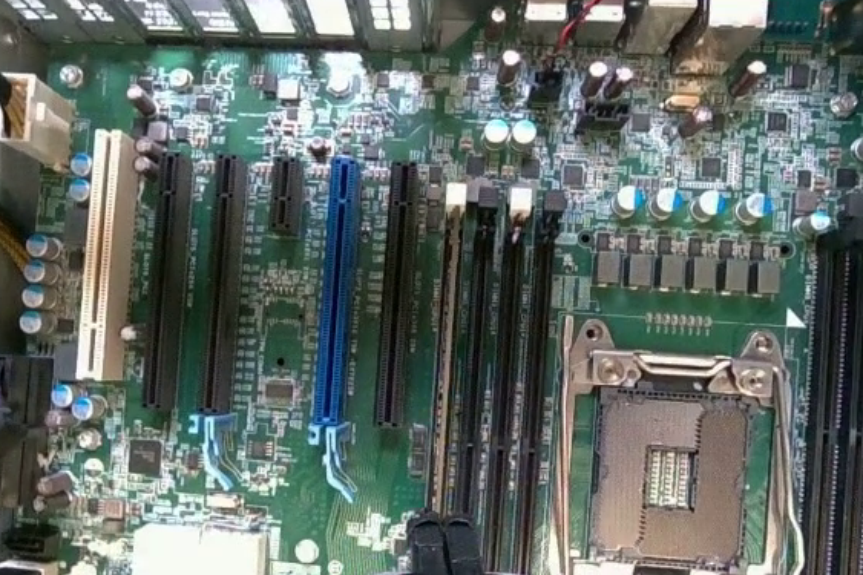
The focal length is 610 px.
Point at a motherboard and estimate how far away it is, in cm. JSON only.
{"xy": [494, 276], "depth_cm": 20.7}
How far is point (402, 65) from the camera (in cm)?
21.2
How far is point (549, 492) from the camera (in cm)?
20.3
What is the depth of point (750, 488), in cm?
19.9
